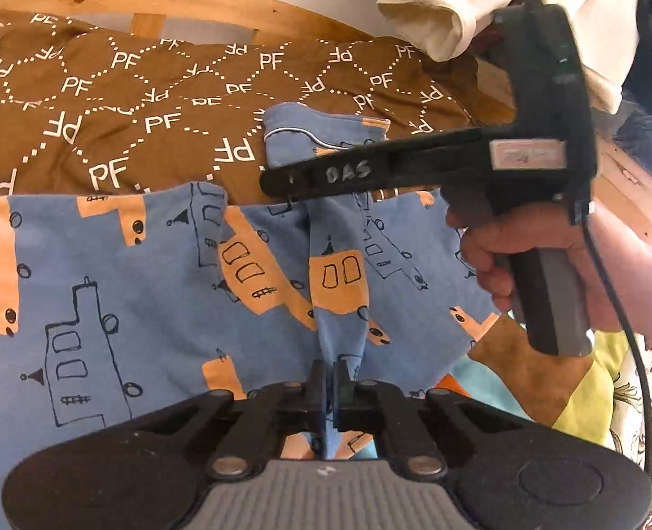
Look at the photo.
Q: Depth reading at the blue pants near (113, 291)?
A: About 16.2cm from the camera.
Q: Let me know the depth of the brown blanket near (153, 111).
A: I'd say 27.6cm.
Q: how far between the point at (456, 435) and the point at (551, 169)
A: Approximately 9.9cm.
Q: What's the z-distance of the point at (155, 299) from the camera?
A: Approximately 17.4cm.
